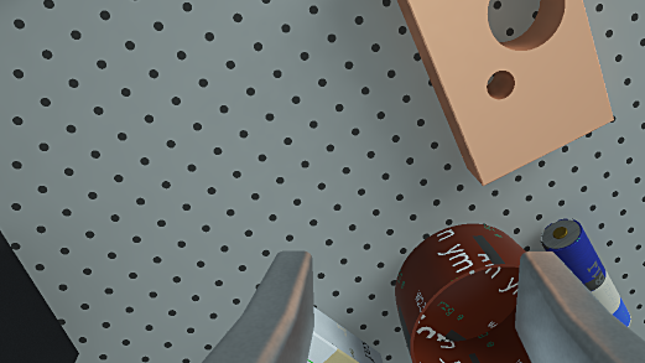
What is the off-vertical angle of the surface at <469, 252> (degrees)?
2°
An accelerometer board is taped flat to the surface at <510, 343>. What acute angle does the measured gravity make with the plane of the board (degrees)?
3°
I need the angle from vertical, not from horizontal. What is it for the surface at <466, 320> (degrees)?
90°
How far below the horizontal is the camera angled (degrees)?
65°
